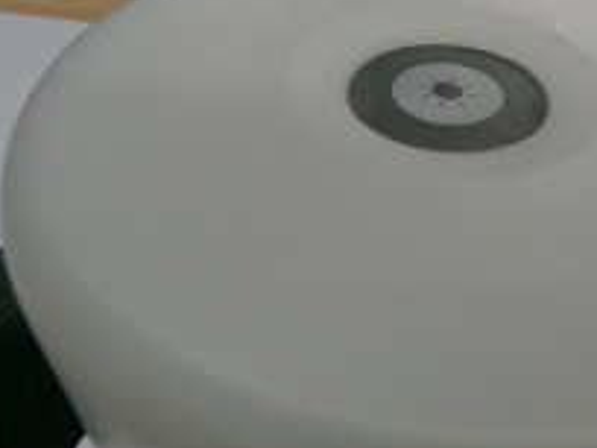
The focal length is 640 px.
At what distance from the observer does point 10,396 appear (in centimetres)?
8.0

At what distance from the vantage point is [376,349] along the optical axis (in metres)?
0.056

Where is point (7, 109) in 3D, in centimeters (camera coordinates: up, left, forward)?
(5.7, 14.2, 32.3)

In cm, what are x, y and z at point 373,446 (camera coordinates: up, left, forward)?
(-1.8, -0.6, 5.1)

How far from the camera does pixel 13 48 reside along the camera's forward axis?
1.214 feet

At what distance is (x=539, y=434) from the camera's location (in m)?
0.050

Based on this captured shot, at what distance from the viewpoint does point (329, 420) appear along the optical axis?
5.2cm

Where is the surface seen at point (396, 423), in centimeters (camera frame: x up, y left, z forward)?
(-1.6, -0.8, 5.2)

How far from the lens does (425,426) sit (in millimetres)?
51

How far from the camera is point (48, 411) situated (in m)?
0.088

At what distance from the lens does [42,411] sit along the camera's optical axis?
0.087 m

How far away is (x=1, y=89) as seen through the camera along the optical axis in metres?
0.337
